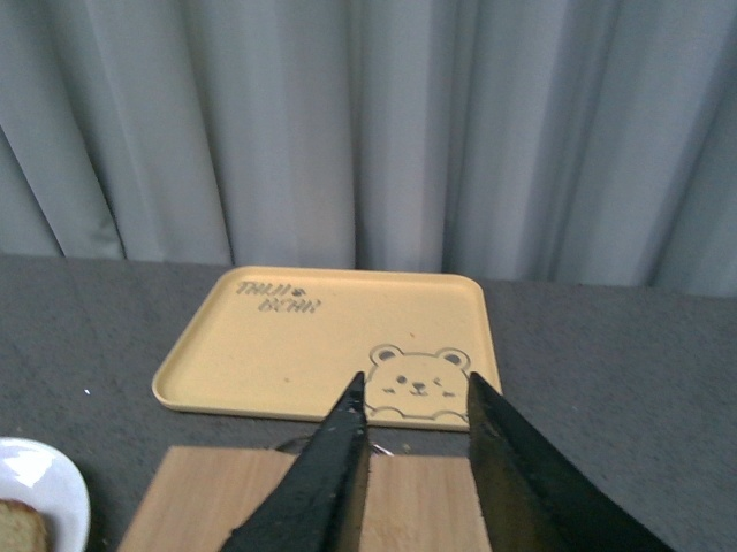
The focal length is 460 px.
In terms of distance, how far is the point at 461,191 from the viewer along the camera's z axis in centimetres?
57.1

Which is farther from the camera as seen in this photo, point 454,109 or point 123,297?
point 123,297

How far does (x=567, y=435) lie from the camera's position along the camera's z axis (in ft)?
1.243

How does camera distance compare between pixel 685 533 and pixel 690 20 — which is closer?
pixel 685 533

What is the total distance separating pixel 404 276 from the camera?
57.8 centimetres

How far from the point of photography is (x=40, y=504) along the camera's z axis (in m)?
0.305

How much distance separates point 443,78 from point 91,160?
440mm

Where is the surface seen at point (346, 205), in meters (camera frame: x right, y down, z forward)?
(-0.028, -0.094, 0.564)

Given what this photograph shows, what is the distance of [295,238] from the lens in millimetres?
579

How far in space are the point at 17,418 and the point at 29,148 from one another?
1.025 ft

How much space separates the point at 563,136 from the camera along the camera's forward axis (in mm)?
513

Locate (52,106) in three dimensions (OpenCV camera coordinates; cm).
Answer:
(-35.6, -19.7, 51.0)

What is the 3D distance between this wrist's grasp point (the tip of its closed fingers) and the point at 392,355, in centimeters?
36.6

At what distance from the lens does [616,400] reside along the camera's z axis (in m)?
0.410

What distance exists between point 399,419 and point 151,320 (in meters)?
0.314

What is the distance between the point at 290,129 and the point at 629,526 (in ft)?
1.603

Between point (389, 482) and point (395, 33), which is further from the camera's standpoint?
point (395, 33)

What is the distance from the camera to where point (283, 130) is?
1.623ft

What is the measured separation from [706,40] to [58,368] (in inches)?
27.51

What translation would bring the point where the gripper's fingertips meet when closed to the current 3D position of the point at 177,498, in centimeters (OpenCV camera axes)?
(-14.0, 12.8, 21.5)

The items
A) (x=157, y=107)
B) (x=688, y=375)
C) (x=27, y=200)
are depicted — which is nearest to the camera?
(x=688, y=375)

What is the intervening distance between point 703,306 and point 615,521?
59.3 cm

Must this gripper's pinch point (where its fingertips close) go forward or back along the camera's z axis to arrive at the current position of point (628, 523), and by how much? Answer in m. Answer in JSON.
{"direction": "back", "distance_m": 0.039}

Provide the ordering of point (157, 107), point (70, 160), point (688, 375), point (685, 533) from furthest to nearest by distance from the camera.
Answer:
point (70, 160) → point (157, 107) → point (688, 375) → point (685, 533)

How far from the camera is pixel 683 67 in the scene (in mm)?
438

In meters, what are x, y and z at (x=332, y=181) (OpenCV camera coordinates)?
(-0.043, -0.119, 0.539)

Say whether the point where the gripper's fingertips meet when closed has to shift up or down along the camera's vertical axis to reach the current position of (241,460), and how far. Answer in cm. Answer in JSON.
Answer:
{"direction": "down", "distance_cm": 11.1}
